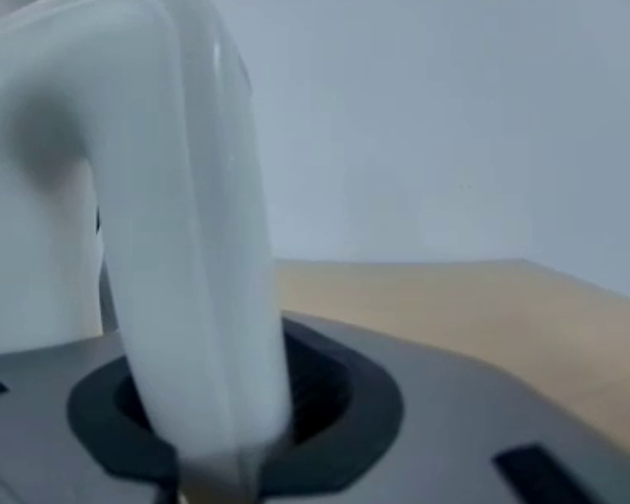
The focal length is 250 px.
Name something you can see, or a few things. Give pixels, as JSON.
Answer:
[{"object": "handle", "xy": [172, 232]}]

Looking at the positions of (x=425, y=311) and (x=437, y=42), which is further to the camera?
(x=437, y=42)

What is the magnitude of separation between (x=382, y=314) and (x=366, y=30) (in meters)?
0.92

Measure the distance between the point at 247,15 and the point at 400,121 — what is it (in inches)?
29.96

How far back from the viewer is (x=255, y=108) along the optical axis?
0.79 meters

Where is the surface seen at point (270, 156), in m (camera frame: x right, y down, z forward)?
(-0.148, -0.336, 0.827)

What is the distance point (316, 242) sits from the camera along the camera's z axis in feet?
2.87

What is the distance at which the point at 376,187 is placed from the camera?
818mm

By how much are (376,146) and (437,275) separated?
17.26 inches

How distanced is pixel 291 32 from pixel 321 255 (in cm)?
84.7

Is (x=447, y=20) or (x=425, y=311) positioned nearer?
(x=425, y=311)

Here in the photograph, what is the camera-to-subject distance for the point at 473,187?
2.582ft

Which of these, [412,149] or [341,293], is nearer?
[341,293]

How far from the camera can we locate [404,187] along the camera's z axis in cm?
81.0

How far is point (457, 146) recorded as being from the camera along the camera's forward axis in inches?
30.07

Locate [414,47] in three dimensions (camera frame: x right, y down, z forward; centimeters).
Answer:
(39.8, -67.5, 69.8)

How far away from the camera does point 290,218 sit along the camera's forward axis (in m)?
0.87

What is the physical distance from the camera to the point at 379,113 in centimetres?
76.4
